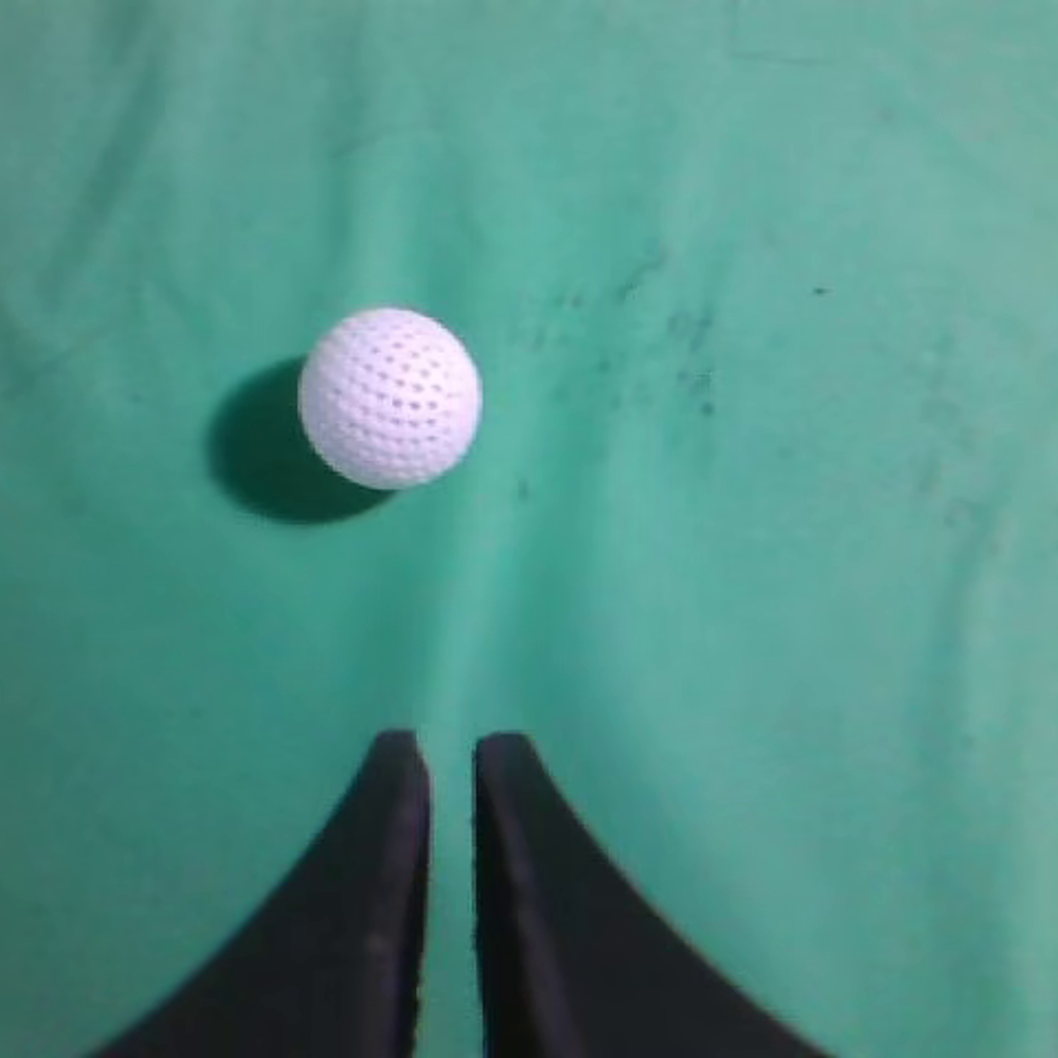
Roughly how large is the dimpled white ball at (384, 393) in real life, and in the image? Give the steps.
Actual size ≈ 3.9 cm
Opposite edges: (326, 335), (455, 464)
Size in the image = √((455 - 326)² + (464 - 335)²) = 182 px
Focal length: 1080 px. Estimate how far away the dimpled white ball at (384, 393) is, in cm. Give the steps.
Depth = focal length · actual size / size in the image = 1080 · 3.9 / 182 = 23.1 cm
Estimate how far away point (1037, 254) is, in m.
0.28
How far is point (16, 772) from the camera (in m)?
0.24
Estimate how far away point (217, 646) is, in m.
0.25
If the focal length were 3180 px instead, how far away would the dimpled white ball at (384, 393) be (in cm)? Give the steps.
Depth = focal length · actual size / size in the image = 3180 · 3.9 / 182 = 68.1 cm
